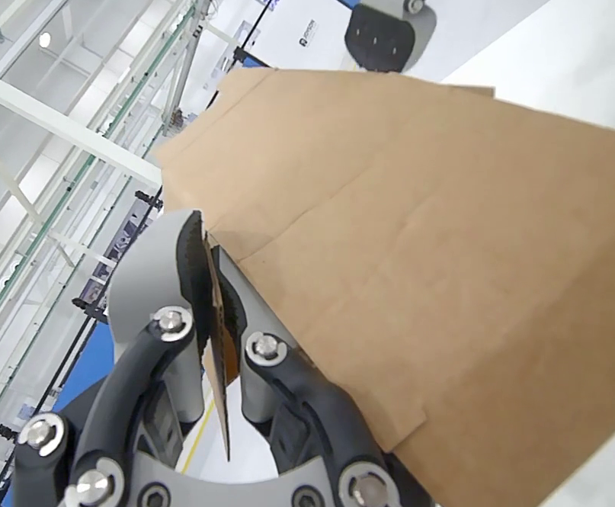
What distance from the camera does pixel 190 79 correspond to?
5591 mm

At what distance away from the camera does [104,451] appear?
57mm

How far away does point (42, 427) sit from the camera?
6.1 cm

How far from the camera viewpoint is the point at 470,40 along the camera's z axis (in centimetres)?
211.5

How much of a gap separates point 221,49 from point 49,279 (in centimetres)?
462.5

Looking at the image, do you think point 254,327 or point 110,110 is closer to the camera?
point 254,327

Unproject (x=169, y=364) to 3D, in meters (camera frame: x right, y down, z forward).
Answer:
(-0.030, 0.025, 0.076)

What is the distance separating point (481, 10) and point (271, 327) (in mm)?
2653

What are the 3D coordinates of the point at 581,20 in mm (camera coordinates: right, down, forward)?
(289, -245, 417)

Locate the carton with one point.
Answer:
(439, 293)

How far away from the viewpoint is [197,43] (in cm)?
568.8

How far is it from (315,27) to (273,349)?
168.13 inches

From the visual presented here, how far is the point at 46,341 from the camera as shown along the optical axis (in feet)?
15.818

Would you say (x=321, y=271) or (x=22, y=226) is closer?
(x=321, y=271)

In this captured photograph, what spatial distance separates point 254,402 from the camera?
0.283ft

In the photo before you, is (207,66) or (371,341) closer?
(371,341)

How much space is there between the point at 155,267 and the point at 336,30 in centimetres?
434.3

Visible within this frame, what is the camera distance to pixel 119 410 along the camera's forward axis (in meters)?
0.064
